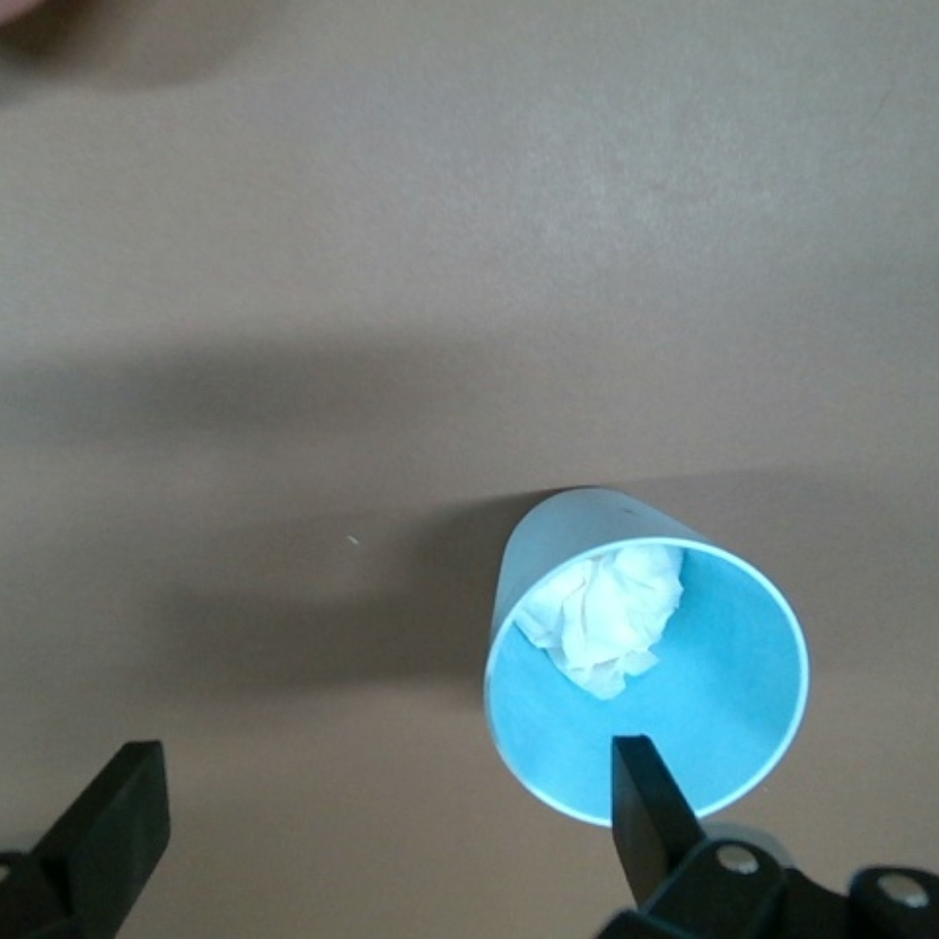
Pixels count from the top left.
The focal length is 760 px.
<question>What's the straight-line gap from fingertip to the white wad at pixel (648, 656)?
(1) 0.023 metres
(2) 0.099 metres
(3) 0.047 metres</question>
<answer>2</answer>
